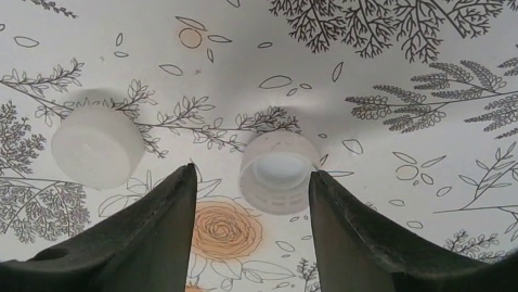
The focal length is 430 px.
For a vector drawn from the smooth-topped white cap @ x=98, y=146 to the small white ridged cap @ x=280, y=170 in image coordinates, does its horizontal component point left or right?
Right.
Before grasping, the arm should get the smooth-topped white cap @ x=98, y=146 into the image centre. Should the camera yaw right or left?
Left.
